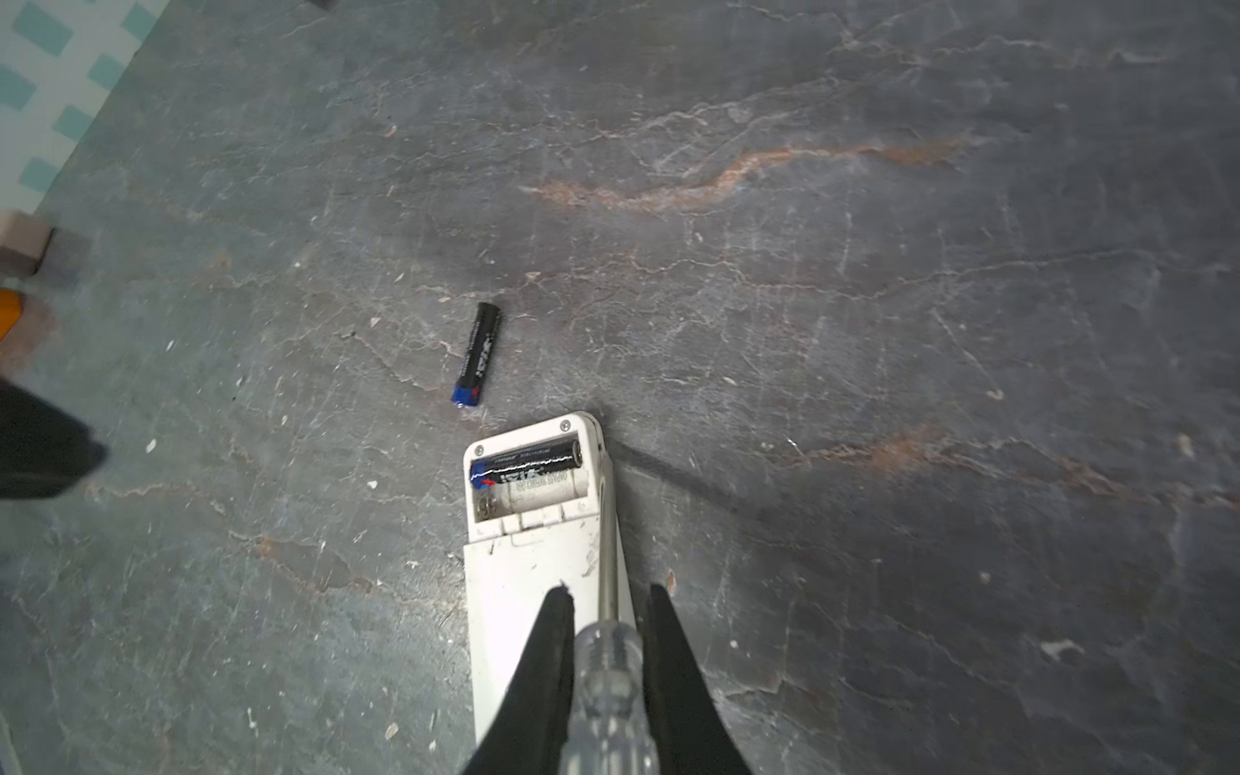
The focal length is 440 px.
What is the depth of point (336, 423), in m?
0.212
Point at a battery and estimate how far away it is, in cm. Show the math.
Location: (467, 391)
Edges: (463, 406), (490, 304)
Span in pixels = √((490 - 463)² + (406 - 304)²) = 106 px
Physical span ≈ 4.3 cm
Depth = focal length · physical span / span in pixels = 440 · 4.3 / 106 = 17.8 cm
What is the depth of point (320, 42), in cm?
30.4
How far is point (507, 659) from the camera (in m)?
0.141
